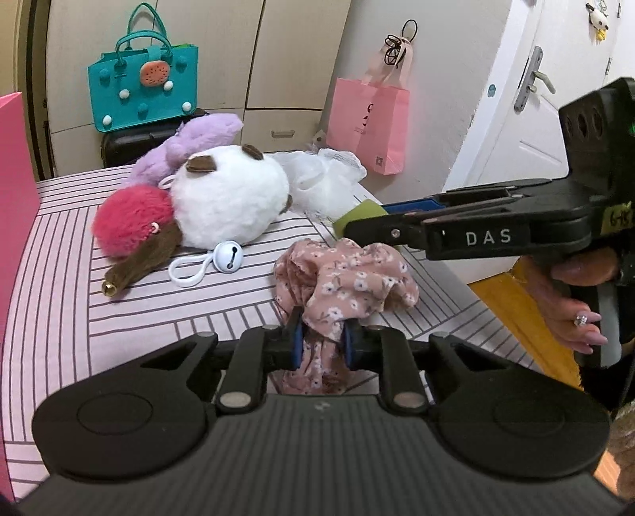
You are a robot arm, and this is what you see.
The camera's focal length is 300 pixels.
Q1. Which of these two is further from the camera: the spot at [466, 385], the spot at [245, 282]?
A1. spot at [245, 282]

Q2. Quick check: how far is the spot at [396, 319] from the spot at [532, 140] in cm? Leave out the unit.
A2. 97.7

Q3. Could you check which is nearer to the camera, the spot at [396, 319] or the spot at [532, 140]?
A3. spot at [396, 319]

